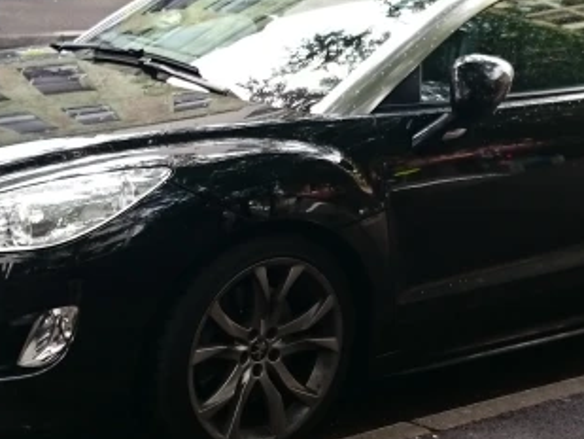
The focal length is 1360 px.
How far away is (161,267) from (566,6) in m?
1.83

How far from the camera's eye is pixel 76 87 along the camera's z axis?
419 cm

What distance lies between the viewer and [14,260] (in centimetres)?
334

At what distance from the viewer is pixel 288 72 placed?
413 centimetres

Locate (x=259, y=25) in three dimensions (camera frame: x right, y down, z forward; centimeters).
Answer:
(-11, -64, 446)

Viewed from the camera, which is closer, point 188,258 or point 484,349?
point 188,258

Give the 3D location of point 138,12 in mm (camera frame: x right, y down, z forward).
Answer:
(-573, -776, 5095)

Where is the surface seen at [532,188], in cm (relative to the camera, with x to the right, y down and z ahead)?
(75, -10, 423)

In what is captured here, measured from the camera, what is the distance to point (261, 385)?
380 centimetres

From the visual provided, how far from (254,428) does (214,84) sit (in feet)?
3.44

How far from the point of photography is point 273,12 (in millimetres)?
4504

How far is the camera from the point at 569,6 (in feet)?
14.9

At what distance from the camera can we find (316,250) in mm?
3775

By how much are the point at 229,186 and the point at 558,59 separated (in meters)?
1.39

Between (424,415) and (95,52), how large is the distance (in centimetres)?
167

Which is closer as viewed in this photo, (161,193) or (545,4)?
(161,193)

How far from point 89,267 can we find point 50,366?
0.27m

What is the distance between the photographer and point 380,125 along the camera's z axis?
12.9 ft

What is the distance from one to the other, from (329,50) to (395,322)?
2.82ft

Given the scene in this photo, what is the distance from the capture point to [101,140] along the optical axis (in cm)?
364

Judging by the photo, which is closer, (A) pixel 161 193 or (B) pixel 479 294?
(A) pixel 161 193
